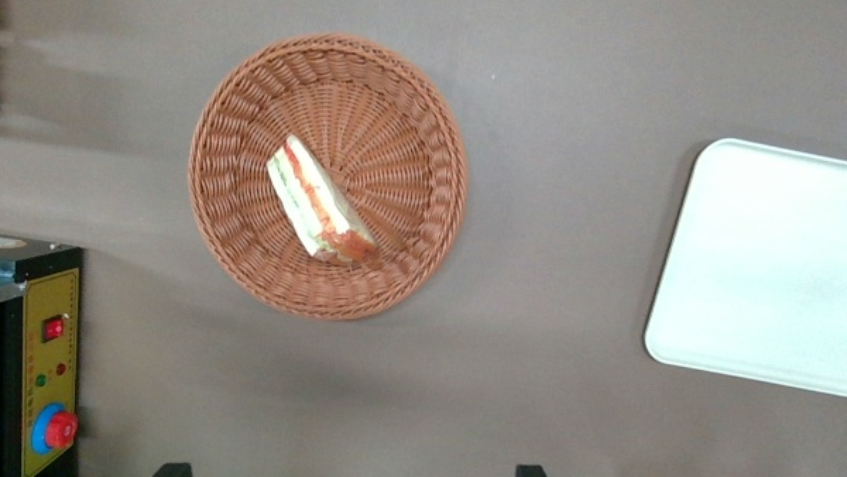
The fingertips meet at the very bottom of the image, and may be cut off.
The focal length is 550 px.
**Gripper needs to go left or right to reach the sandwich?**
Left.

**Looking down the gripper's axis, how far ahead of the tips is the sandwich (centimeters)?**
~38.6 cm.

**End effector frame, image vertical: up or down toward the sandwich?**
Up.

